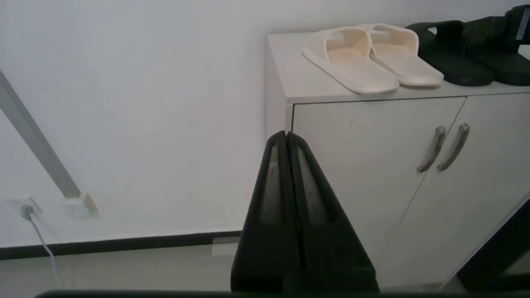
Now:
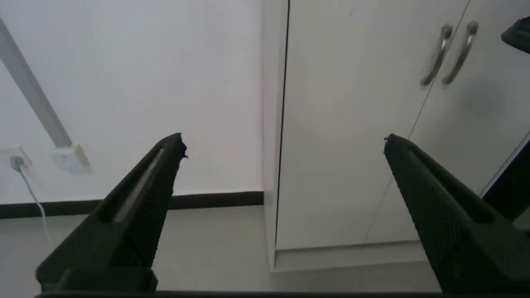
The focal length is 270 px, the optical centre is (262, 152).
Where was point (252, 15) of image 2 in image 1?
[255, 81]
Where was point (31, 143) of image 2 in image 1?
[40, 194]
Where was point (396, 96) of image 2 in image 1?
[393, 181]
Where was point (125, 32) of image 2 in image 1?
[132, 99]
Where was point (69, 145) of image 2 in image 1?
[78, 195]
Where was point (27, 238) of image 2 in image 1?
[37, 279]
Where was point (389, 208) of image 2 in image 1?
[387, 261]
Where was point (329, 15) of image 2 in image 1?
[330, 128]
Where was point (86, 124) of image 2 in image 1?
[94, 177]
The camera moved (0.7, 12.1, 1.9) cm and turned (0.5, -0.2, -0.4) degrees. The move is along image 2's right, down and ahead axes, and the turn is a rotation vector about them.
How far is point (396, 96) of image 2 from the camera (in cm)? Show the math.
In image 1: (393, 181)
Lens distortion: small
With the camera's turn undone = (393, 181) rotated by (-0.5, 0.2, 0.4) degrees = (394, 184)
Shift in y = 184 − 96 = 88 px
Pixels from centre = 184 − 152 = 32 px
Depth = (focal length × move down − pixels from centre × move ahead) ÷ shift = (270 × 12.1 − 32 × 1.9) ÷ 88 = (3267 − 60.8) ÷ 88 = 3206.2 ÷ 88 = 36.4 cm
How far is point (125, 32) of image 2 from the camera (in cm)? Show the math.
In image 1: (132, 99)
Lens distortion: small
With the camera's turn undone = (132, 99) rotated by (-0.5, 0.2, 0.4) degrees = (134, 101)
Shift in y = 101 − 32 = 69 px
Pixels from centre = 101 − 152 = -51 px
Depth = (focal length × move down − pixels from centre × move ahead) ÷ shift = (270 × 12.1 − (-51) × 1.9) ÷ 69 = (3267 − (-96.9)) ÷ 69 = 3363.9 ÷ 69 = 48.8 cm
